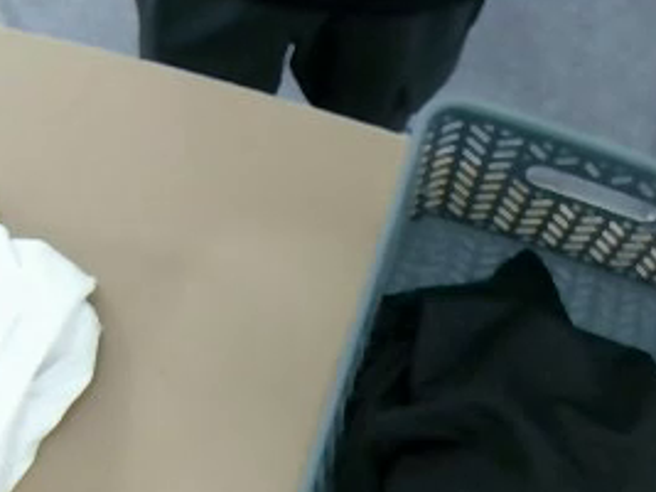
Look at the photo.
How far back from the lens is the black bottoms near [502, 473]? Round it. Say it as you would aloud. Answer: thirty-nine centimetres
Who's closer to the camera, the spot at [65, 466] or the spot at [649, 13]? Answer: the spot at [65, 466]
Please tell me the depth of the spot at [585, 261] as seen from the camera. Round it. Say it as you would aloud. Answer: fifty-seven centimetres
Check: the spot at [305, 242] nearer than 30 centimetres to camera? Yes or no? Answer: no
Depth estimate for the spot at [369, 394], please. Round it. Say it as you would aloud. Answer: forty-three centimetres
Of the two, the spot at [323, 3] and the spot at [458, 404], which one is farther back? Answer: the spot at [323, 3]
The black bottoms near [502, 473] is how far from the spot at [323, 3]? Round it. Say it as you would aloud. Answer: fifty-two centimetres
